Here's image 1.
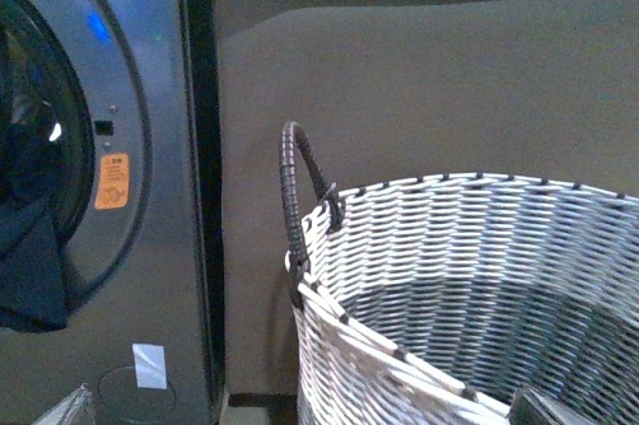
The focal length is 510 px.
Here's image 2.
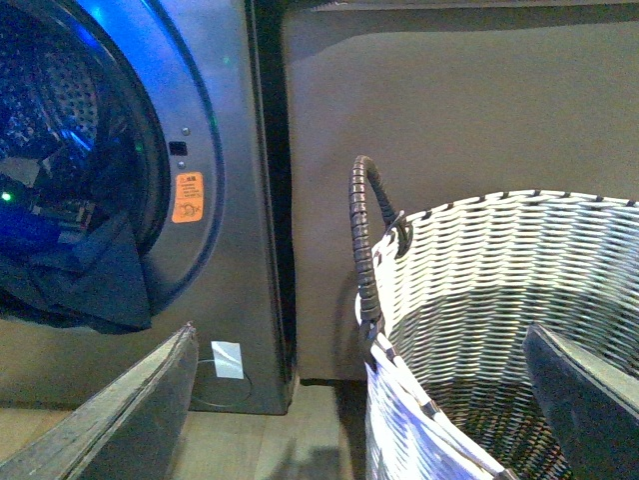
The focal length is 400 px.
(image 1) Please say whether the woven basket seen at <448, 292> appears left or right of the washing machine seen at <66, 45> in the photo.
Right
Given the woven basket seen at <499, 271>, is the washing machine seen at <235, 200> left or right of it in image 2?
Left
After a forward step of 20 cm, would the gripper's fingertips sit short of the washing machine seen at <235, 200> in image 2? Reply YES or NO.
YES
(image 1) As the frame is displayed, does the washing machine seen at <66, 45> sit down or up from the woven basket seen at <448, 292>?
Up
